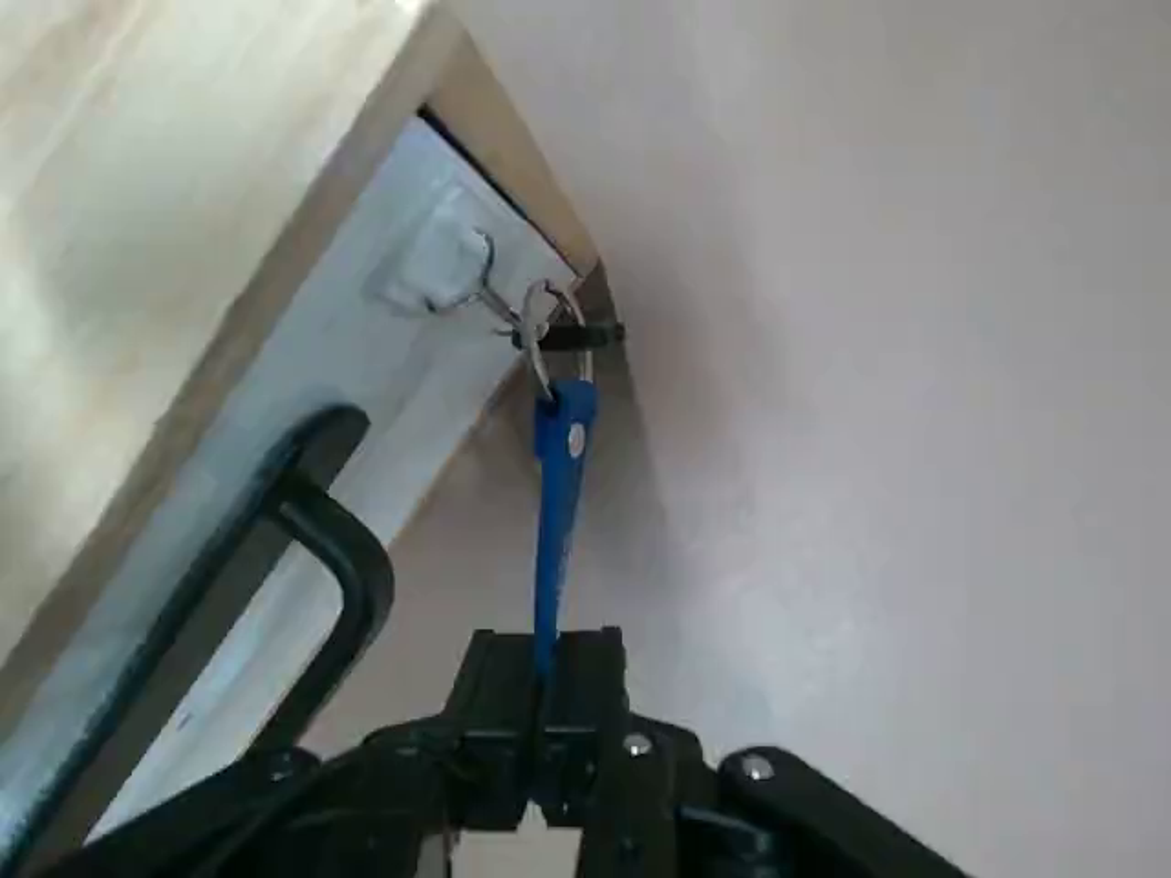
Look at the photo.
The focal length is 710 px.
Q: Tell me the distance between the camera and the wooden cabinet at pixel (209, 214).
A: 3.7 inches
